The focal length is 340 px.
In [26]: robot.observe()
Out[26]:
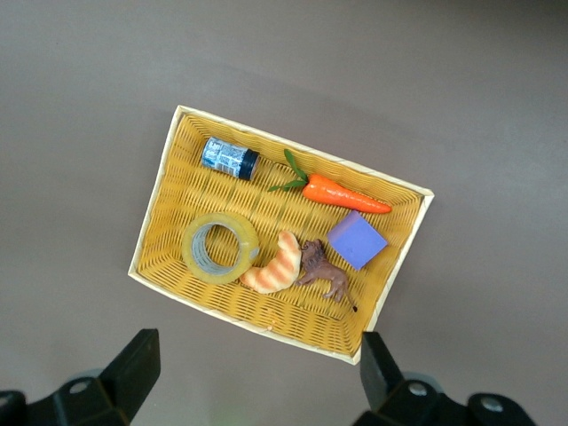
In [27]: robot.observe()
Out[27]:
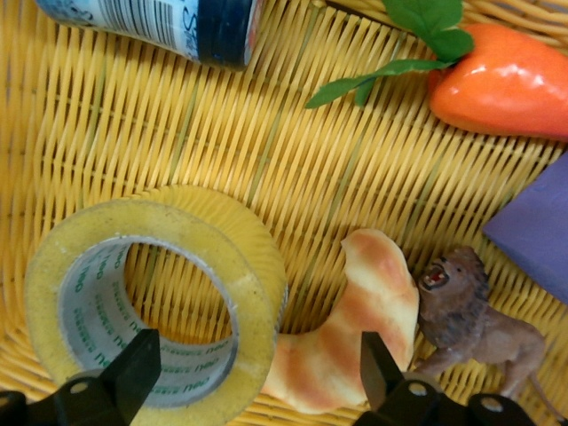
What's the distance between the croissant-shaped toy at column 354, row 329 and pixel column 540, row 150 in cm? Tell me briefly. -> Estimated: 13.6cm.
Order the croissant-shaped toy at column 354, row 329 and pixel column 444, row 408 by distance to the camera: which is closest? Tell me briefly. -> pixel column 444, row 408
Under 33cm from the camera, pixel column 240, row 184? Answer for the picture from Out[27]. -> Yep
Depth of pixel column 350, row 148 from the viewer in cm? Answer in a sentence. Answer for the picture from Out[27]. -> Its depth is about 18.2cm.
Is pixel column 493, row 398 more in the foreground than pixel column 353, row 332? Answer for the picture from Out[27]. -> Yep
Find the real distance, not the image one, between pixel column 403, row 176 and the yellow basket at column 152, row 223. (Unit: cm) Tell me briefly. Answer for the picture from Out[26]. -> About 40.3cm apart.
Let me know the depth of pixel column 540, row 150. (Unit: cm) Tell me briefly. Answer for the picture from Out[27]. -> About 18.0cm from the camera.
